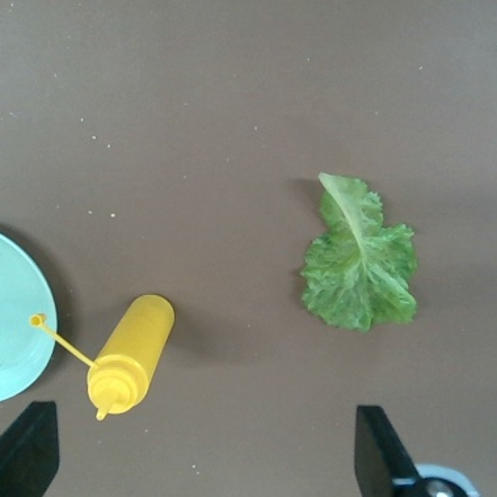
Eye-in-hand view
How far is the fingertip position from the leaf? Tell me briefly.
347 millimetres in a straight line.
Is the target, the yellow squeeze bottle @ column 119, row 374, left or right of where the fingers are? Tell me briefly.
Should be left.
What's the remaining forward stroke to the yellow squeeze bottle @ column 119, row 374? Tell me briefly.
Approx. 207 millimetres.
